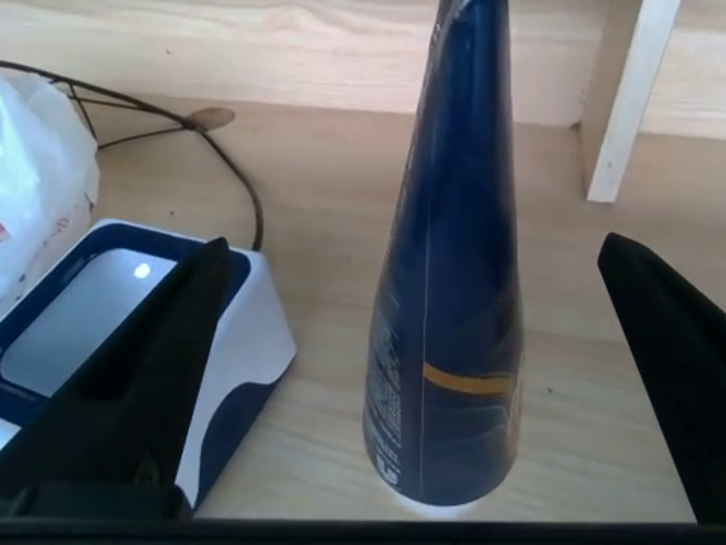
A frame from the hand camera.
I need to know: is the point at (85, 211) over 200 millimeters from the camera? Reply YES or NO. YES
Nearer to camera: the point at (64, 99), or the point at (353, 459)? The point at (353, 459)
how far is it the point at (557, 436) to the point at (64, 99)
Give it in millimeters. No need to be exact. 376 millimeters
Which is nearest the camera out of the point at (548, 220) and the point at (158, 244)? The point at (158, 244)
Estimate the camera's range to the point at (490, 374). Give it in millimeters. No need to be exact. 102 millimeters
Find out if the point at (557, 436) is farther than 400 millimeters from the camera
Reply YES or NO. NO
